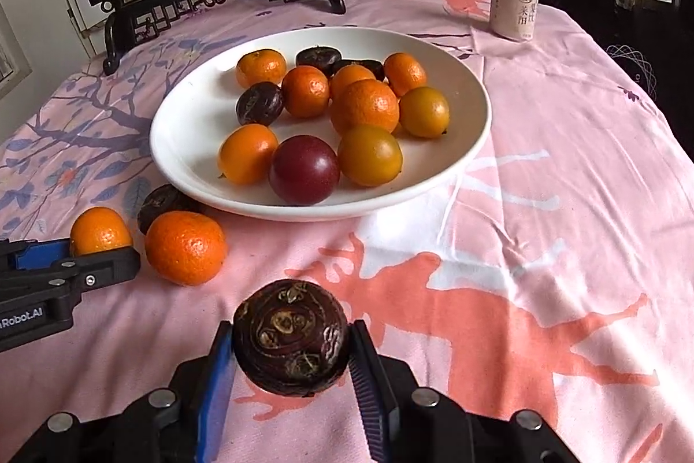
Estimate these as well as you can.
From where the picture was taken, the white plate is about 0.280 metres away.
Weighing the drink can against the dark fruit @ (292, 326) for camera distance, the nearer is the dark fruit.
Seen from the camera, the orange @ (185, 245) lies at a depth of 0.173 metres.
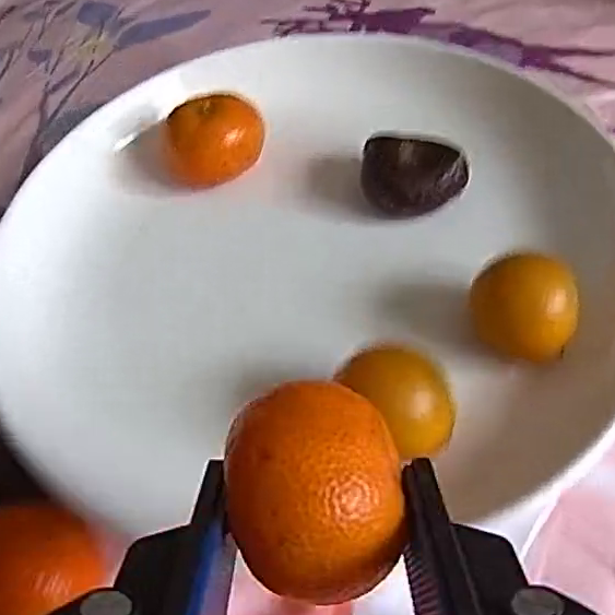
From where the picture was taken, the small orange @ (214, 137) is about 0.270 metres away.
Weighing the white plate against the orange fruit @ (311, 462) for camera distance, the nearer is the orange fruit.
